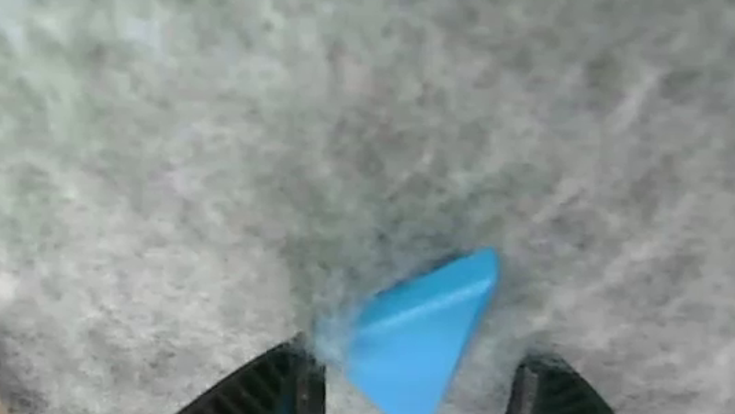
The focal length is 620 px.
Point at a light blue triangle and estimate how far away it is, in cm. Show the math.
Pixel: (422, 329)
Edge pixels: (366, 303), (466, 350)
Apparent span = √((466 - 366)² + (350 - 303)²) = 110 px
True span ≈ 1.9 cm
Depth = focal length × true span / apparent span = 620 × 1.9 / 110 = 10.7 cm
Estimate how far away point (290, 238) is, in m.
0.10
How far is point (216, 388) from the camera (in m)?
0.10
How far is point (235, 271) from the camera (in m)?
0.10
